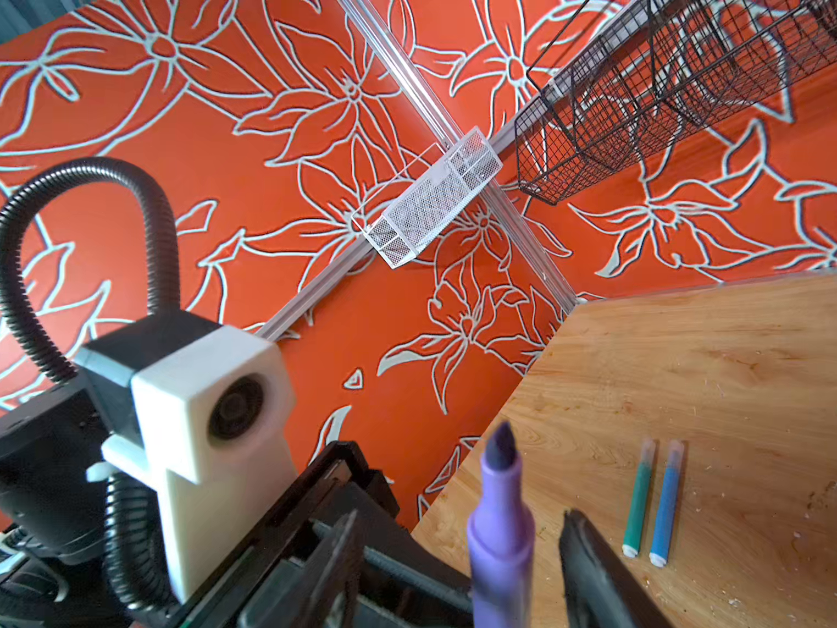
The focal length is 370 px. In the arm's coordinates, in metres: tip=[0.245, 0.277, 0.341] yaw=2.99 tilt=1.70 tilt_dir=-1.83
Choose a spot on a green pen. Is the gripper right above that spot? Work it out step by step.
Green pen: at (639, 502)
Spot straight below the gripper: below the image
Offset right in the image ≈ 0.006 m
Offset up in the image ≈ 0.265 m
Image right, in the arm's axes = (cos(yaw), sin(yaw)) = (cos(2.99), sin(2.99)) = (-0.989, 0.151)
Image up, in the arm's axes = (-sin(yaw), cos(yaw)) = (-0.151, -0.989)
Move = offset right × image right + offset up × image up = 0.006 × (-0.989, 0.151) + 0.265 × (-0.151, -0.989) = (-0.046, -0.261) m
Goal = tip + move = (0.245, 0.277) + (-0.046, -0.261) = (0.199, 0.016) m
Distance to move = √((-0.046)² + (-0.261)²) = 0.265 m
Lined up (within 0.02 m)? 0.265 ≥ 0.02, so no
